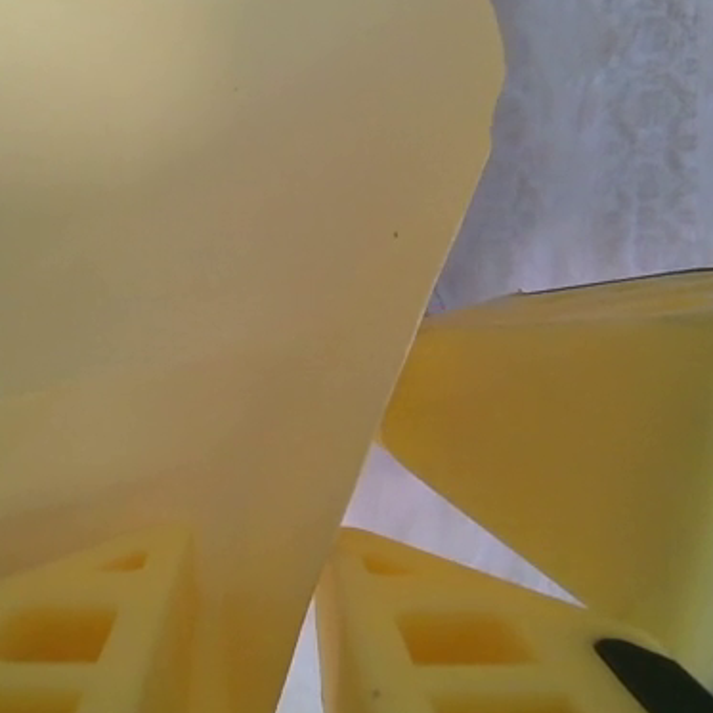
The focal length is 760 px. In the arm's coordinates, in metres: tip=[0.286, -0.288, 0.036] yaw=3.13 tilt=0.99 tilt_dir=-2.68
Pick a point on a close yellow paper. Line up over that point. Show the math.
Close yellow paper: at (197, 48)
Going straight down, the gripper lands at: (152, 526)
Offset right in the image ≈ 0.012 m
Offset up in the image ≈ 0.068 m
Image right, in the arm's axes = (cos(yaw), sin(yaw)) = (cos(3.13), sin(3.13)) = (-1.000, 0.012)
Image up, in the arm's axes = (-sin(yaw), cos(yaw)) = (-0.012, -1.000)
Move = offset right × image right + offset up × image up = 0.012 × (-1.000, 0.012) + 0.068 × (-0.012, -1.000) = (-0.013, -0.068) m
Target = tip + move = (0.286, -0.288) + (-0.013, -0.068) = (0.273, -0.356) m
Length of the move = √((-0.013)² + (-0.068)²) = 0.069 m
Lined up already (within 0.02 m)? 0.069 ≥ 0.02, so no
